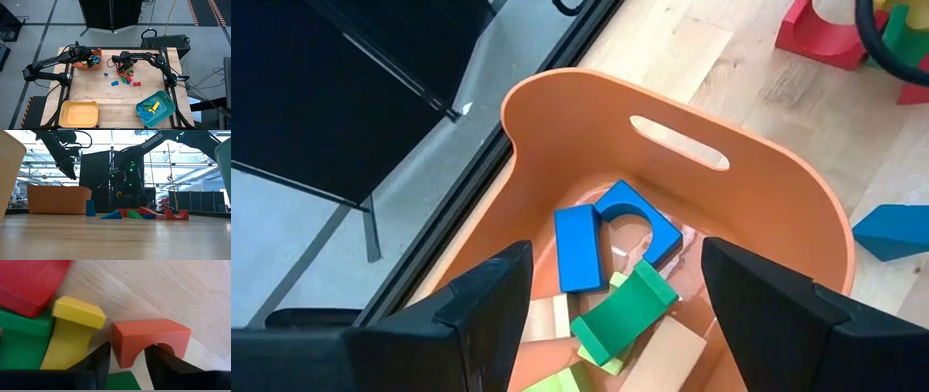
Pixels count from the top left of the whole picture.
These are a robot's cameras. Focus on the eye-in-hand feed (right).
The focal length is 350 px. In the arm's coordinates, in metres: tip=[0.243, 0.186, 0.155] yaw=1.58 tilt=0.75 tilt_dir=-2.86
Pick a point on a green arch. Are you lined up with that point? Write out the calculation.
Green arch: pixel (624, 316)
Going straight down, the gripper lands at: (647, 298)
Offset right in the image ≈ -0.015 m
Offset up in the image ≈ -0.011 m
Image right, in the arm's axes = (cos(yaw), sin(yaw)) = (cos(1.58), sin(1.58)) = (-0.009, 1.000)
Image up, in the arm's axes = (-sin(yaw), cos(yaw)) = (-1.000, -0.009)
Move = offset right × image right + offset up × image up = -0.015 × (-0.009, 1.000) + (-0.011) × (-1.000, -0.009) = (0.011, -0.015) m
Target = tip + move = (0.243, 0.186) + (0.011, -0.015) = (0.254, 0.171) m
Distance to move = √(0.011² + (-0.015)²) = 0.019 m
Lined up (within 0.02 m)? 0.019 < 0.02, so yes
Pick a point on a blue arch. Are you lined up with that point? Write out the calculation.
Blue arch: pixel (658, 222)
Going straight down, the gripper lands at: (647, 298)
Offset right in the image ≈ 0.009 m
Offset up in the image ≈ 0.050 m
Image right, in the arm's axes = (cos(yaw), sin(yaw)) = (cos(1.58), sin(1.58)) = (-0.009, 1.000)
Image up, in the arm's axes = (-sin(yaw), cos(yaw)) = (-1.000, -0.009)
Move = offset right × image right + offset up × image up = 0.009 × (-0.009, 1.000) + 0.050 × (-1.000, -0.009) = (-0.050, 0.009) m
Target = tip + move = (0.243, 0.186) + (-0.050, 0.009) = (0.193, 0.195) m
Distance to move = √((-0.050)² + 0.009²) = 0.051 m
Lined up (within 0.02 m)? 0.051 ≥ 0.02, so no
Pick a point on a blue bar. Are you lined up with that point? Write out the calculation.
Blue bar: pixel (577, 248)
Going straight down, the gripper lands at: (647, 298)
Offset right in the image ≈ -0.049 m
Offset up in the image ≈ 0.036 m
Image right, in the arm's axes = (cos(yaw), sin(yaw)) = (cos(1.58), sin(1.58)) = (-0.009, 1.000)
Image up, in the arm's axes = (-sin(yaw), cos(yaw)) = (-1.000, -0.009)
Move = offset right × image right + offset up × image up = -0.049 × (-0.009, 1.000) + 0.036 × (-1.000, -0.009) = (-0.036, -0.049) m
Target = tip + move = (0.243, 0.186) + (-0.036, -0.049) = (0.207, 0.137) m
Distance to move = √((-0.036)² + (-0.049)²) = 0.061 m
Lined up (within 0.02 m)? 0.061 ≥ 0.02, so no
